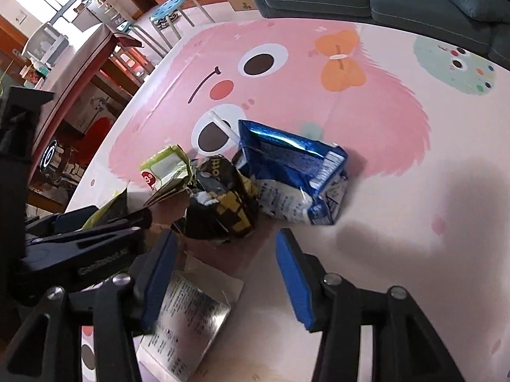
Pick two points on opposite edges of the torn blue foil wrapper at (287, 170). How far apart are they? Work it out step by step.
Real span ≈ 6.6 cm
Edge pixels: (274, 217), (298, 135)
Apparent span = √((298 − 274)² + (217 − 135)²) = 85 px
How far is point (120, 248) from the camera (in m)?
0.115
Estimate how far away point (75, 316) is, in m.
0.060
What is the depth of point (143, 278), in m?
0.079
